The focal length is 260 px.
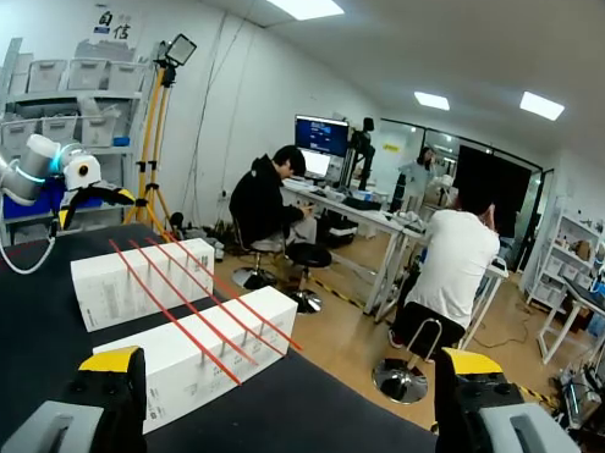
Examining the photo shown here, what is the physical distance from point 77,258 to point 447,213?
151.6 centimetres

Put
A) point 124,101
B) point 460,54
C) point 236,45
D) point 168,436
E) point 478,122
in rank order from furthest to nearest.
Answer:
point 478,122 > point 236,45 > point 460,54 > point 124,101 > point 168,436

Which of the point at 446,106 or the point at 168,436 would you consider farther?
the point at 446,106

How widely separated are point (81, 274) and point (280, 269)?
2.15 metres

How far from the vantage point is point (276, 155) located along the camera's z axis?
179.3 centimetres

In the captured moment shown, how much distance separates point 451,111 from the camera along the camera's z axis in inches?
156.51

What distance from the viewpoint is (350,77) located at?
4.08m

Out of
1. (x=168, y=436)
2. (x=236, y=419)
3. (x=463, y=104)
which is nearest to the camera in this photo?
(x=168, y=436)

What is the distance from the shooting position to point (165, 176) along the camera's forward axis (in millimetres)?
2341

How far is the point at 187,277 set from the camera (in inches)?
17.63

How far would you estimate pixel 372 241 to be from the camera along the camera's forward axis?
3986 mm

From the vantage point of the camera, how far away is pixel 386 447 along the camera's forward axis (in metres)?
0.24

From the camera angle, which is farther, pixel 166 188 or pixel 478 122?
pixel 478 122

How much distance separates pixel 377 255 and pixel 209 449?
3400mm

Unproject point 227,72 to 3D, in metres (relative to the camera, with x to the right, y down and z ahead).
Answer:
(-0.818, -1.762, 2.464)

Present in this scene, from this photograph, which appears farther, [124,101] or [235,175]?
[235,175]

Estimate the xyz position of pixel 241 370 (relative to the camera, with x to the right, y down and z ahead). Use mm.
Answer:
(-82, 196, 305)

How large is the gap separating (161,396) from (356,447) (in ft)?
0.82

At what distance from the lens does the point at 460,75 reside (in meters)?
2.42

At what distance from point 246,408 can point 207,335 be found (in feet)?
0.41

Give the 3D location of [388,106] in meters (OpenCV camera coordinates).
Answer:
(2.037, -2.848, 5.414)

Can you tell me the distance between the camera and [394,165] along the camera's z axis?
5.64m

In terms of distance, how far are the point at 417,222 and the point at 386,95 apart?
13.254 feet
